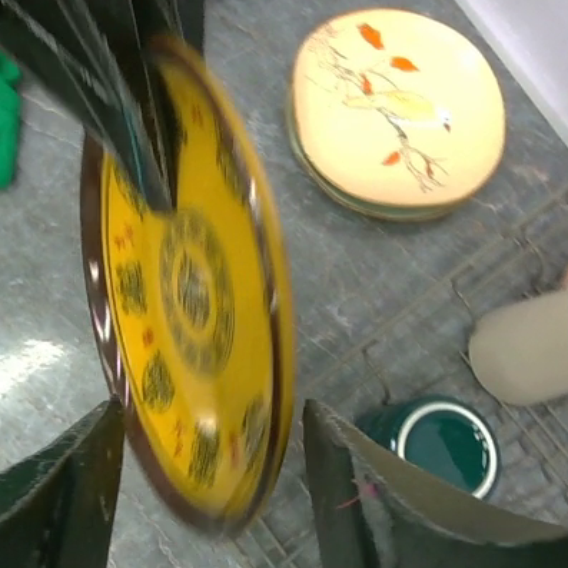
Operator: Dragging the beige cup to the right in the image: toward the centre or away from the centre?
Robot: away from the centre
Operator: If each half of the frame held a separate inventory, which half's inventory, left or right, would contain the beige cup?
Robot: right
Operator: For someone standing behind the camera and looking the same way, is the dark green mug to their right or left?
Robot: right
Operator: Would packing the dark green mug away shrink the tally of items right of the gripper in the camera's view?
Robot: yes
